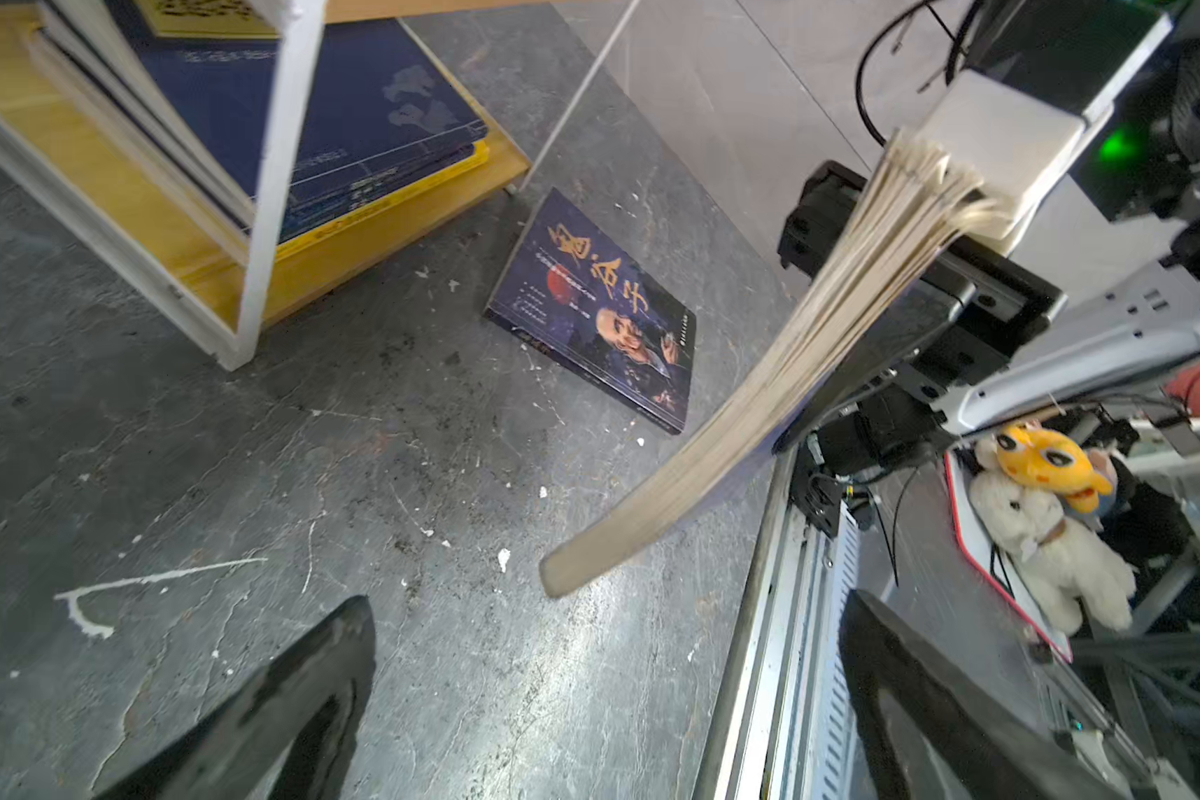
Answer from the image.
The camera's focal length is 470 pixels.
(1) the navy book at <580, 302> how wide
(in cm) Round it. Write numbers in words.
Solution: Twenty-one centimetres.
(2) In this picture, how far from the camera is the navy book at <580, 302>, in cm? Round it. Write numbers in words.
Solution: Forty-three centimetres.
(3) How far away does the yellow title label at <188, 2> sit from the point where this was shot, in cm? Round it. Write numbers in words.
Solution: Twenty-four centimetres.
